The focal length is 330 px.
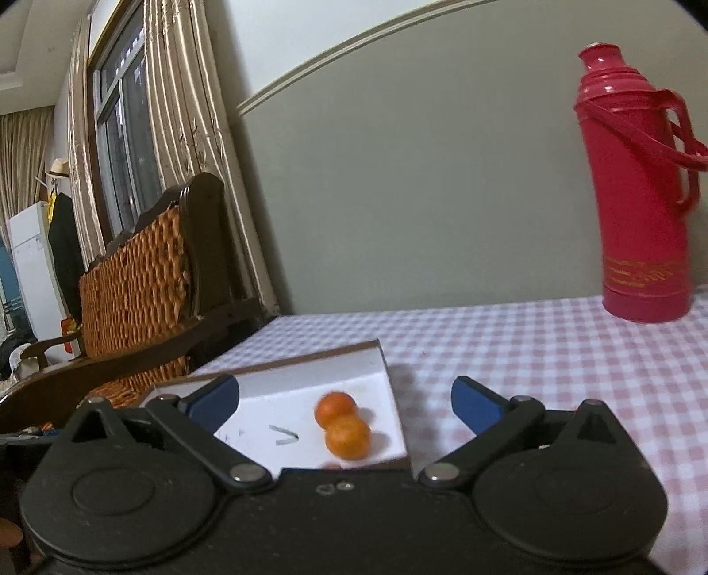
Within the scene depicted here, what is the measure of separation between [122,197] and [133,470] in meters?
2.206

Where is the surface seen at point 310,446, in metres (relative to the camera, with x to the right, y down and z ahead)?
(-0.033, 0.138, 0.286)

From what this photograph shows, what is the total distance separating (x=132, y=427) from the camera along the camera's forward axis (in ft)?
0.237

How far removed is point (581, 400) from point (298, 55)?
0.816 metres

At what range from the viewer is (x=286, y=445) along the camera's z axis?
0.295 m

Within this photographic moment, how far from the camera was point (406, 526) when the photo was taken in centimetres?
4.3

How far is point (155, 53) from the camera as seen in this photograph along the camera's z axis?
69.9 centimetres

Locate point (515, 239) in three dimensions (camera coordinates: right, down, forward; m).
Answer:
(0.281, -0.099, 0.491)

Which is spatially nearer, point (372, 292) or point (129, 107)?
point (372, 292)

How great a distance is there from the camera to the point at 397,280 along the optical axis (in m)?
0.641

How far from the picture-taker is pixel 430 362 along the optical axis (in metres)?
0.395

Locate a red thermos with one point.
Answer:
(637, 185)

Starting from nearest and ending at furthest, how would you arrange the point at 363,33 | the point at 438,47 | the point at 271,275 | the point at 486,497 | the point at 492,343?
1. the point at 486,497
2. the point at 492,343
3. the point at 438,47
4. the point at 363,33
5. the point at 271,275

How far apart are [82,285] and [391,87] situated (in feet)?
6.254

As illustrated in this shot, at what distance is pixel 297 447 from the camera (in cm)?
29.0

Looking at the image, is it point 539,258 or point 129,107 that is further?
point 129,107

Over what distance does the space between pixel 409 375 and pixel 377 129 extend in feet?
1.461

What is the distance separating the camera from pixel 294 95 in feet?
2.056
